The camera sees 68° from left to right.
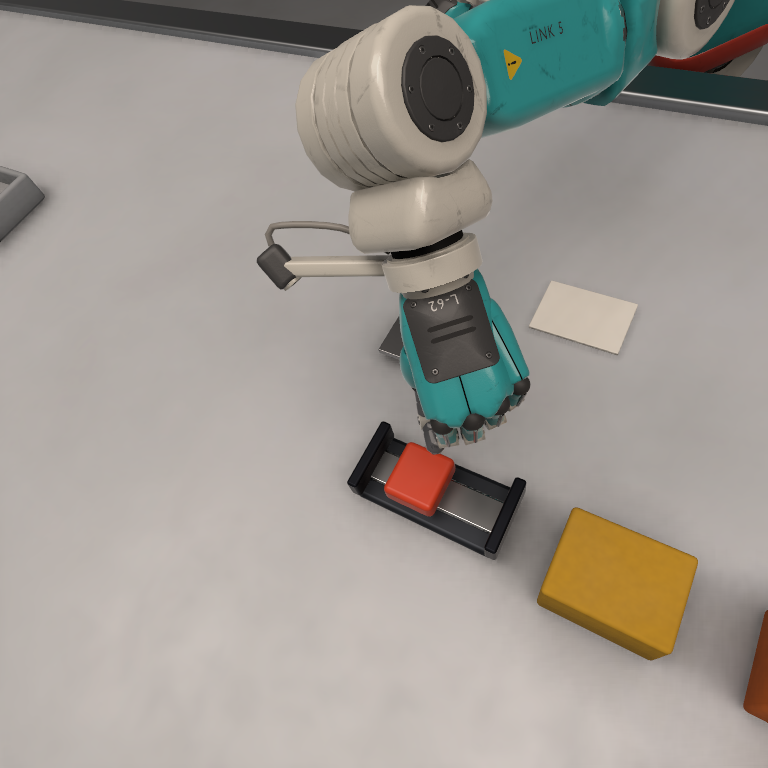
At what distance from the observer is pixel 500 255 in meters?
0.50

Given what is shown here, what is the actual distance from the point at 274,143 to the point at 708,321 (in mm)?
472

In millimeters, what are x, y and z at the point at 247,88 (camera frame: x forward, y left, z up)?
(694, 166, 360)

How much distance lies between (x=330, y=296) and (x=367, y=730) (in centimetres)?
33.2

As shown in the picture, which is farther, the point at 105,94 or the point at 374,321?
the point at 105,94

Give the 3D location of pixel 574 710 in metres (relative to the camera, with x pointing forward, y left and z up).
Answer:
(0.322, -0.108, -0.185)

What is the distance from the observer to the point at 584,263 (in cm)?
47.6

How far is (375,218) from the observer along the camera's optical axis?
23.7 centimetres

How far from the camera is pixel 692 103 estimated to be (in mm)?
534

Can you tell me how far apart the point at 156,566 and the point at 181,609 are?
0.127 ft

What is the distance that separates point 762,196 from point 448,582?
1.353 feet

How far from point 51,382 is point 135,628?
0.807 feet

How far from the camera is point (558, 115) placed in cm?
57.3

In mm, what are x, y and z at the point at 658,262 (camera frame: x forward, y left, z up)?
(463, -223, 99)

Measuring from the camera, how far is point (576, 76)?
0.861ft

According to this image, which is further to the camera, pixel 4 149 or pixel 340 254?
pixel 4 149

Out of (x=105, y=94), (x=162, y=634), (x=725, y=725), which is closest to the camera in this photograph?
(x=725, y=725)

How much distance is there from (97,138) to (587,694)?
764 mm

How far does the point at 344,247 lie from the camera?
20.98 inches

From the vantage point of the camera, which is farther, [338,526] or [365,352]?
[365,352]

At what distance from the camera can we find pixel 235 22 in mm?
756

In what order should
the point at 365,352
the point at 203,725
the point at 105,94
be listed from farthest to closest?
the point at 105,94
the point at 365,352
the point at 203,725

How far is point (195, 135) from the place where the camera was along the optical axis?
664 millimetres
